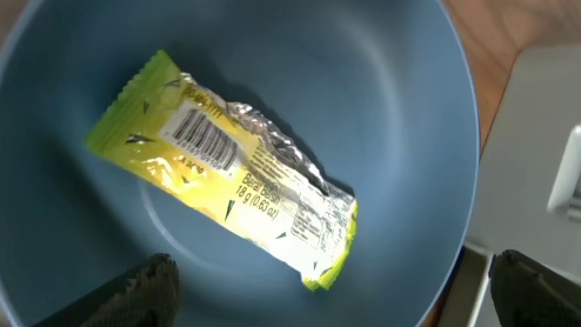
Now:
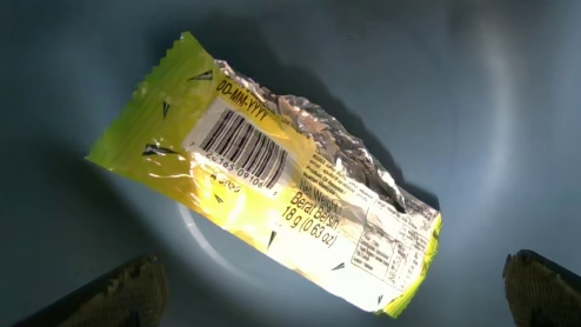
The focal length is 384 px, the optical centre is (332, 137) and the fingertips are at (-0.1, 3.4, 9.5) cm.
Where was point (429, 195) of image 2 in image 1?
[346, 186]
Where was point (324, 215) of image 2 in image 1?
[268, 193]
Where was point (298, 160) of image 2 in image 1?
[245, 150]
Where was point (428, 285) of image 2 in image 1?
[352, 260]
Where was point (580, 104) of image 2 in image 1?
[442, 106]
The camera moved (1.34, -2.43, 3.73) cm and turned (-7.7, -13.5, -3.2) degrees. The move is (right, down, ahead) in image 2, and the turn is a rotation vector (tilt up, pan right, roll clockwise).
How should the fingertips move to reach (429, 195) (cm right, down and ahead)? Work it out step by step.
Match in image 1: (346, 186)
Lens distortion: small
With the camera's turn undone = (346, 186) rotated by (7.7, 13.5, 3.2) degrees = (437, 138)
Shift in y = 138 - 195 = -57 px
Pixels from centre = 138 - 137 = 1 px
Depth = (focal length * move down - pixels from centre * move ahead) / shift = (384 * (-2.43) - 1 * 3.73) / (-57) = (-933.12 - 3.73) / (-57) = -936.85 / (-57) = 16.4 cm
Right of the camera = (x - centre x) * depth / focal length = (429 - 332) * 16.4 / 384 = 4.1 cm
Down from the camera = (y - centre y) * depth / focal length = (195 - 137) * 16.4 / 384 = 2.5 cm
From the fingertips = (right, down, depth) - fingertips = (4.1, 2.5, 16.4) - (-0.1, 3.4, 9.5) = (4.2, -0.9, 6.9) cm
If I closed now, would that point be between the fingertips? no
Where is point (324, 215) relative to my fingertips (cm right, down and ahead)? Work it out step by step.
Match in image 1: (268, 193)
Lens distortion: small
With the camera's turn undone = (268, 193) rotated by (7.7, 13.5, 3.2) degrees = (358, 139)
Shift in y = 139 - 215 = -76 px
Pixels from centre = 139 - 137 = 2 px
Depth = (focal length * move down - pixels from centre * move ahead) / shift = (384 * (-2.43) - 2 * 3.73) / (-76) = (-933.12 - 7.46) / (-76) = -940.58 / (-76) = 12.4 cm
Right of the camera = (x - centre x) * depth / focal length = (324 - 332) * 12.4 / 384 = -0.3 cm
Down from the camera = (y - centre y) * depth / focal length = (215 - 137) * 12.4 / 384 = 2.5 cm
From the fingertips = (right, down, depth) - fingertips = (-0.3, 2.5, 12.4) - (-0.1, 3.4, 9.5) = (-0.2, -0.9, 2.9) cm
If I closed now, would that point be between the fingertips? no
